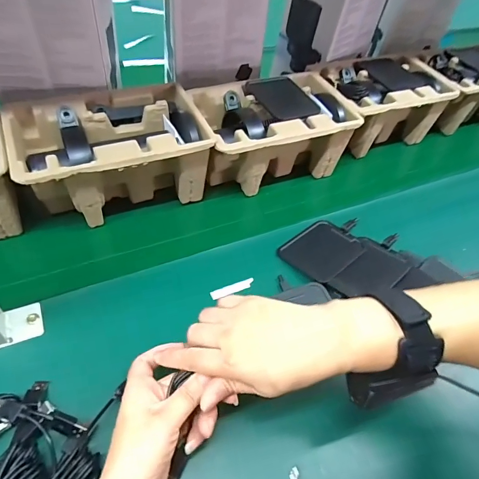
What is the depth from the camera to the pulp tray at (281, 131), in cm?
56.8
